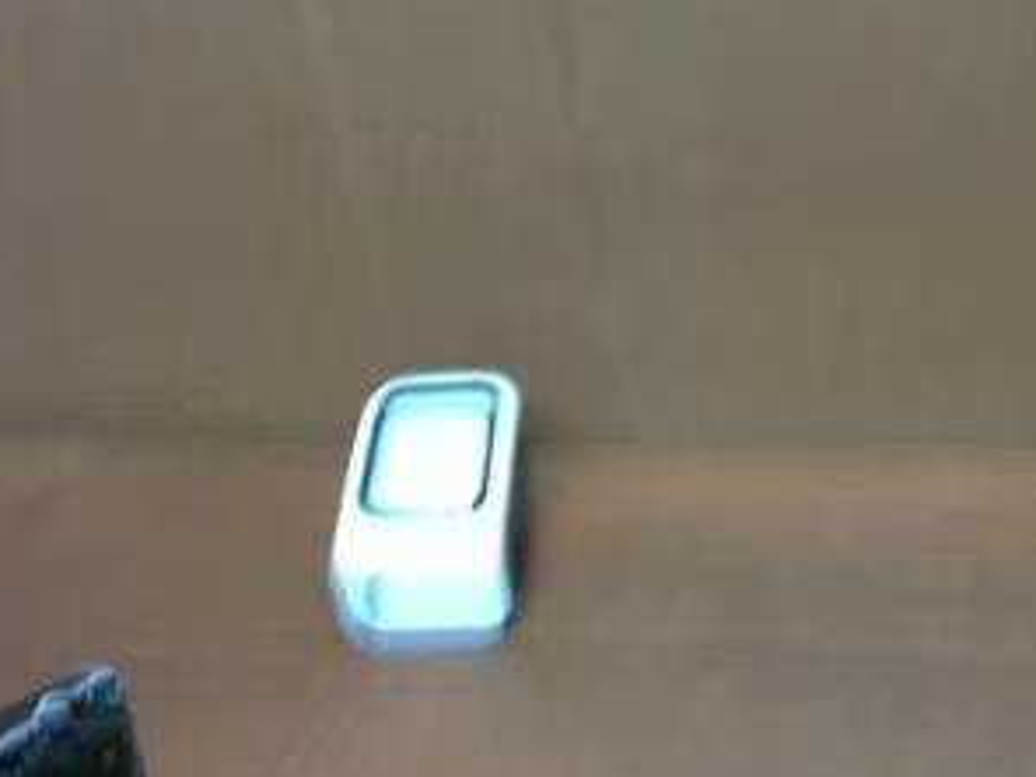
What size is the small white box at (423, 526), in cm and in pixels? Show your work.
Actual size ≈ 15.2 cm
Endpoints: (420, 650), (428, 374)
Size in pixels = √((428 - 420)² + (650 - 374)²) = 276 px
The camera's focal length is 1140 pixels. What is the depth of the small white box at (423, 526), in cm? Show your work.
Distance from the camera = focal length × actual size / size in pixels = 1140 × 15.2 / 276 = 62.8 cm
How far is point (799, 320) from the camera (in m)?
0.666
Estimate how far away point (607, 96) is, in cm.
61.1
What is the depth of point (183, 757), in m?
0.562
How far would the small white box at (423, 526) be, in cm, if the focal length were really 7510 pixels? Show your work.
Distance from the camera = focal length × actual size / size in pixels = 7510 × 15.2 / 276 = 413.6 cm
